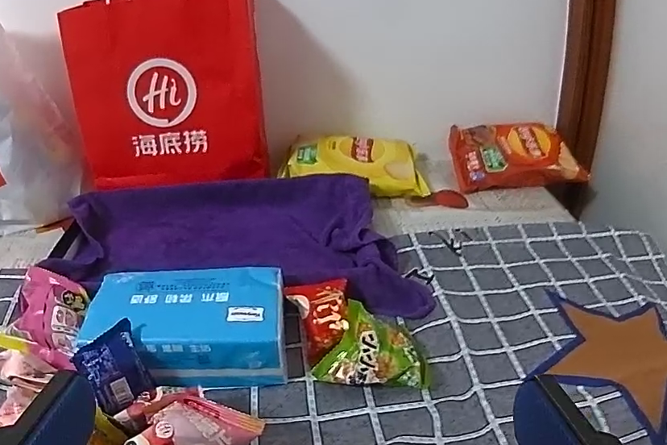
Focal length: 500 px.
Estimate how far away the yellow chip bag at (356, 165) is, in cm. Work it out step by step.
Actual size ≈ 16.7 cm
Opposite edges: (288, 159), (418, 171)
Apparent size = √((418 - 288)² + (171 - 159)²) = 131 px
Depth = focal length · actual size / apparent size = 500 · 16.7 / 131 = 63.7 cm
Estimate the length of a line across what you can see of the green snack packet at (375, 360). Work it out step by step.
Actual size ≈ 7.2 cm
Opposite edges: (339, 341), (423, 386)
Apparent size = √((423 - 339)² + (386 - 341)²) = 95 px
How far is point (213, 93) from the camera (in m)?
0.551
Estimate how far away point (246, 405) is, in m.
0.352
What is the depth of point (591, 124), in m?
0.653
